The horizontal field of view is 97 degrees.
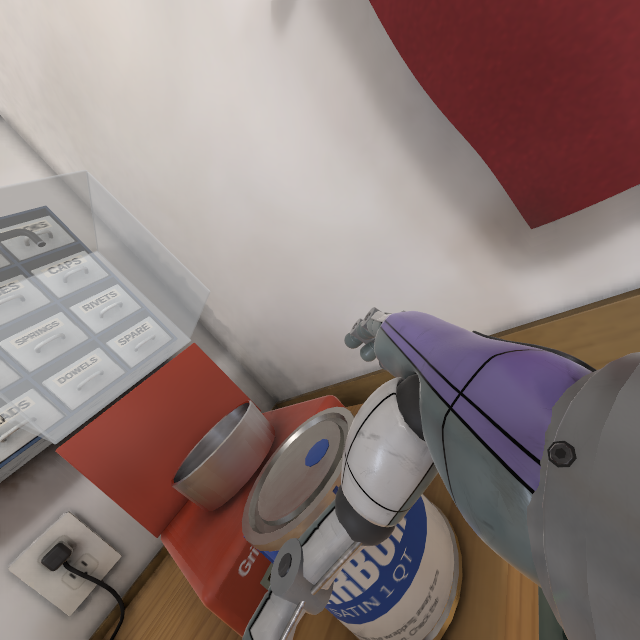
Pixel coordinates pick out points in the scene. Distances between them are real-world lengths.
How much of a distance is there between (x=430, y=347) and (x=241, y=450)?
32.6 cm

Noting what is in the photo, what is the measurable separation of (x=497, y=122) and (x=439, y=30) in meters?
0.066

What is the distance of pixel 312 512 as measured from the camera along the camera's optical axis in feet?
0.506

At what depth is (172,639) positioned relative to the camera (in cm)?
34.0

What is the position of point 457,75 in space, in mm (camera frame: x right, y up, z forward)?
(89, 159, 182)

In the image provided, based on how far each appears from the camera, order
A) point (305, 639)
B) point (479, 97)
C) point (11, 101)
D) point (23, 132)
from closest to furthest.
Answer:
point (479, 97) < point (305, 639) < point (11, 101) < point (23, 132)

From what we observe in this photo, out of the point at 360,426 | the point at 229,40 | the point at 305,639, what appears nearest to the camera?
the point at 360,426

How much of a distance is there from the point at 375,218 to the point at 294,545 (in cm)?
32.7

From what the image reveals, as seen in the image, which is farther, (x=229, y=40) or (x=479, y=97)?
(x=229, y=40)

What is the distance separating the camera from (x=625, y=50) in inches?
5.44

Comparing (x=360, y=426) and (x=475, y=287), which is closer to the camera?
(x=360, y=426)

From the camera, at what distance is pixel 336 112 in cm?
29.8

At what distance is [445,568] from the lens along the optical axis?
18.4cm

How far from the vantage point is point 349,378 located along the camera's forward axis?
1.828ft

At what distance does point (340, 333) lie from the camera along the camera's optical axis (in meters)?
0.495

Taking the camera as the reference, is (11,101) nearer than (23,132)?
Yes

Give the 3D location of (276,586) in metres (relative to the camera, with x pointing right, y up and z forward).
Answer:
(-0.015, -0.093, 0.098)

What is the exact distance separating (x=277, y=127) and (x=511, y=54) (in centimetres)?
25.5

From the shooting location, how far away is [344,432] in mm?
204

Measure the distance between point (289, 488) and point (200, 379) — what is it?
383 mm

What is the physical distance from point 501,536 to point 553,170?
0.732 feet

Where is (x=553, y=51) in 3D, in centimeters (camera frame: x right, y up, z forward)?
(12.6, 14.5, 15.1)

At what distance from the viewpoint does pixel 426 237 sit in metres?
0.326
